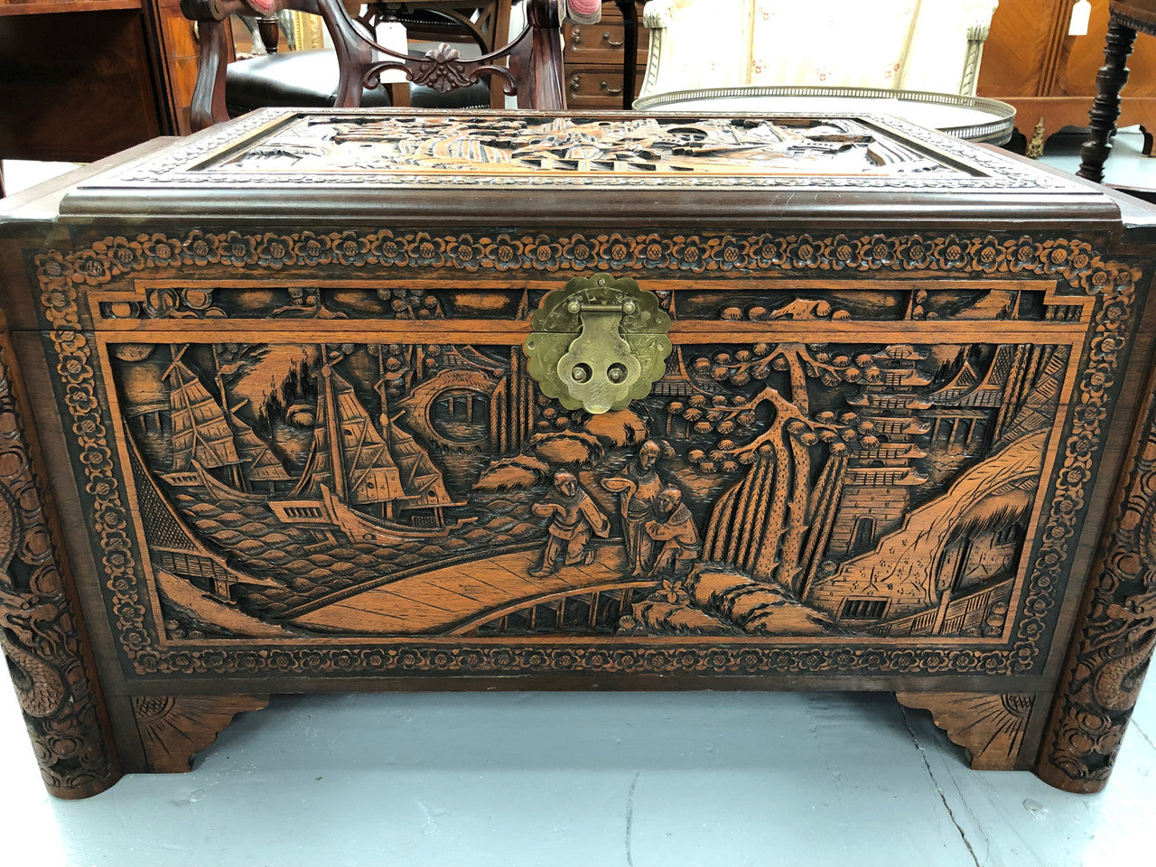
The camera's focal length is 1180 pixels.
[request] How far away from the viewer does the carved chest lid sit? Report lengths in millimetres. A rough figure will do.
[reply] 1062
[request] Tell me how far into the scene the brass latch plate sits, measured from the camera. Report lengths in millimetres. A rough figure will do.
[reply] 1005
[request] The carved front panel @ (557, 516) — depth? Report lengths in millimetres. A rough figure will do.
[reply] 1069
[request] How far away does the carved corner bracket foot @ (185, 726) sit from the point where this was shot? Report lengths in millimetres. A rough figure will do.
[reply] 1129
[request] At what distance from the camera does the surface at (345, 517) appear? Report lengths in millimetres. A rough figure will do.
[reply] 1062
